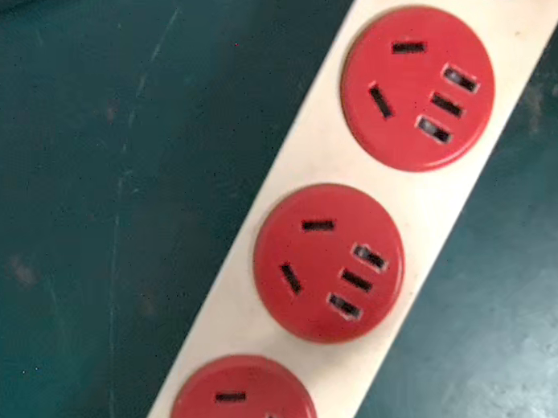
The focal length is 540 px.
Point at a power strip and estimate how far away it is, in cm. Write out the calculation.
Location: (378, 175)
Opposite edges: (280, 150), (448, 235)
Apparent span = √((448 − 280)² + (235 − 150)²) = 188 px
Actual span ≈ 4.6 cm
Depth = focal length × actual span / apparent span = 540 × 4.6 / 188 = 13.2 cm
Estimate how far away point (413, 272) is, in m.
0.13
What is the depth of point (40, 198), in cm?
15.8
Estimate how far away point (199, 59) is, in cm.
15.6
